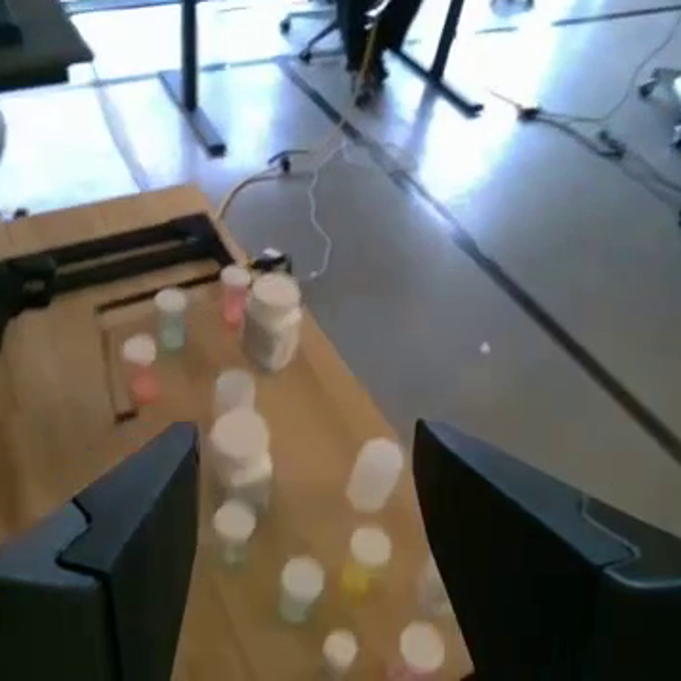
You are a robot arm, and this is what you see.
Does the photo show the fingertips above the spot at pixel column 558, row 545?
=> yes
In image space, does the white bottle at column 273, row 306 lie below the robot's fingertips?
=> no
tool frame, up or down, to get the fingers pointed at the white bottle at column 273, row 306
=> down
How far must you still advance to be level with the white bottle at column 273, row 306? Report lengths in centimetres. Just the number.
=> 40.2
